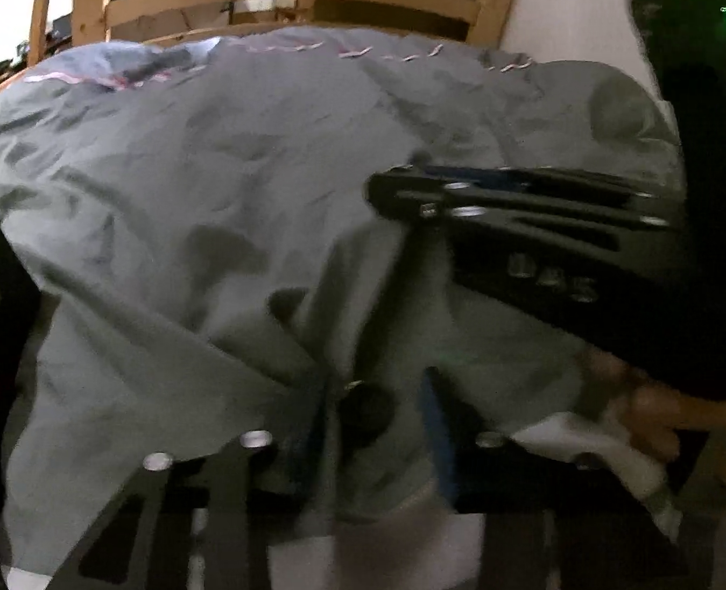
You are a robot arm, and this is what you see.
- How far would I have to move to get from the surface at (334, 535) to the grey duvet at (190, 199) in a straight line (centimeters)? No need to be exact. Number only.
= 17
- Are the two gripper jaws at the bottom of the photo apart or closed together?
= Apart
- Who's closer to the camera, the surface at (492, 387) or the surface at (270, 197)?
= surface at (492, 387)
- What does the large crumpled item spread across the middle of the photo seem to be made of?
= Fabric
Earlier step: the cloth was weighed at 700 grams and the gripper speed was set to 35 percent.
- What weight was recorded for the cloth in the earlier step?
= The cloth was recorded as weighing 700 grams.
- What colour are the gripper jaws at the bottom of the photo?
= The gripper jaws are black.
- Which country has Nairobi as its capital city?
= Kenya
